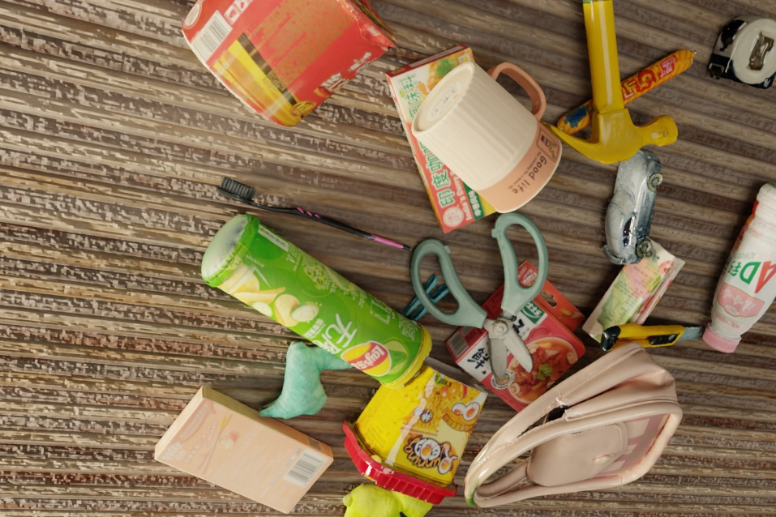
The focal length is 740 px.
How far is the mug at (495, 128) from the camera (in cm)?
64.2
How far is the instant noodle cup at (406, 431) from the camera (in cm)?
76.8
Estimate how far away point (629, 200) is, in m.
0.745
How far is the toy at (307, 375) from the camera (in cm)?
74.7
